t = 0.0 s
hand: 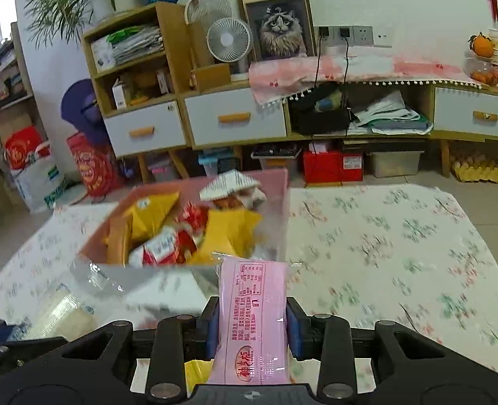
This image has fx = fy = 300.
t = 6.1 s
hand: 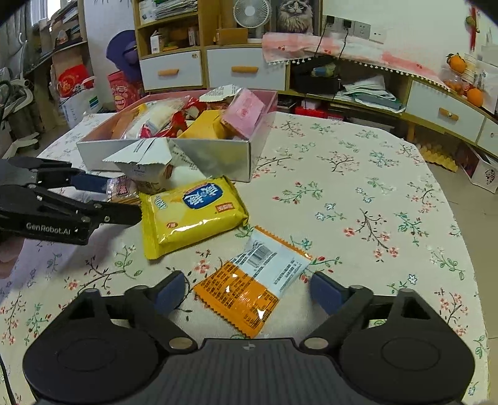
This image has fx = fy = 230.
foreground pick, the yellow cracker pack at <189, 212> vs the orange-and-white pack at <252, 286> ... The orange-and-white pack.
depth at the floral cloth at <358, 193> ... 22.1 cm.
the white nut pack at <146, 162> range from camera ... 16.3 cm.
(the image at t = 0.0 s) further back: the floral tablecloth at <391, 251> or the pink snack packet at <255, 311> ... The floral tablecloth.
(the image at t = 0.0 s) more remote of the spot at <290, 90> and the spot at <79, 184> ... The spot at <79, 184>.
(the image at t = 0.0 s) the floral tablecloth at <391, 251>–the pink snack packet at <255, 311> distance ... 23.2 cm.
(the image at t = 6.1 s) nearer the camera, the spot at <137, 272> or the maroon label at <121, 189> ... The spot at <137, 272>.
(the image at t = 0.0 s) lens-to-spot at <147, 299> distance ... 21.7 cm.
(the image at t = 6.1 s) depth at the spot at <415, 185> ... 23.4 cm.
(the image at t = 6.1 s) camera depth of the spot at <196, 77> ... 92.3 cm.
